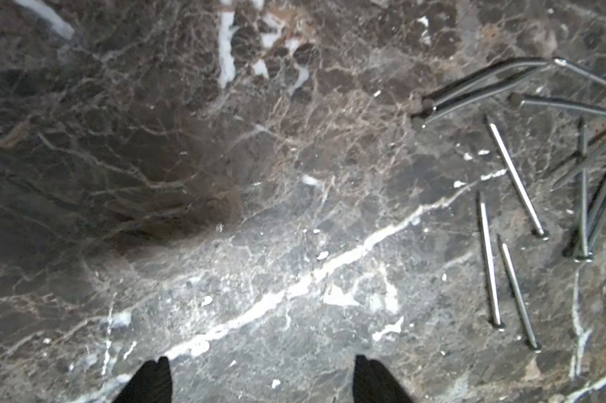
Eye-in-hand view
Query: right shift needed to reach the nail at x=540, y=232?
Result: yes
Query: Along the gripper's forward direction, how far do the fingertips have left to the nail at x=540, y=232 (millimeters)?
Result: about 90 mm
